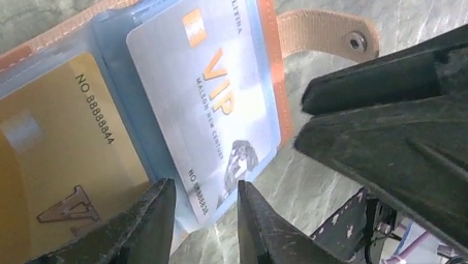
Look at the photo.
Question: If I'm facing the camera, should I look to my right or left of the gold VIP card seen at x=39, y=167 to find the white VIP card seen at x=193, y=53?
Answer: Left.

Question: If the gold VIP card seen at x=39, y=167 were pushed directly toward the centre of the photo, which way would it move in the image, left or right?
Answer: Right.

